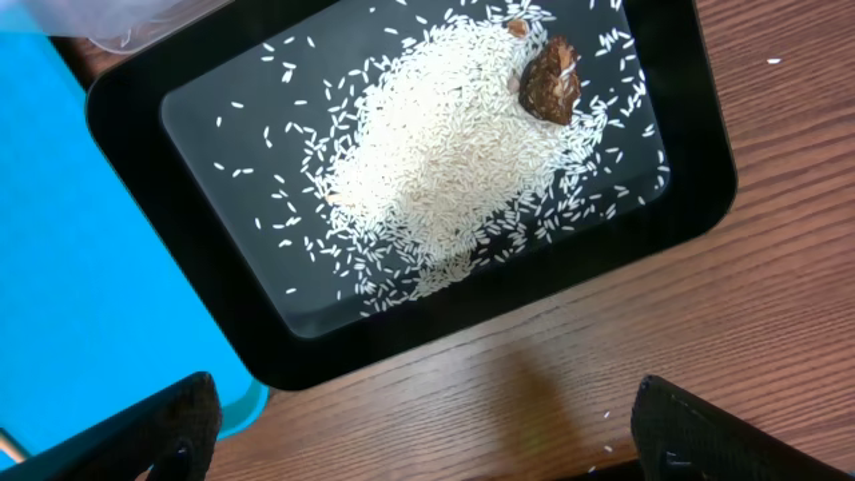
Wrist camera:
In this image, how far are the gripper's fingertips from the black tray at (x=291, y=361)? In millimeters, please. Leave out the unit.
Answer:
190
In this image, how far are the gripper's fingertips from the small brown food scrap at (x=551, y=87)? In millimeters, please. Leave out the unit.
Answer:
160
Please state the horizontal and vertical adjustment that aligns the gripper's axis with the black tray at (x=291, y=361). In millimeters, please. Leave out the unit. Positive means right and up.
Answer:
-81, -106
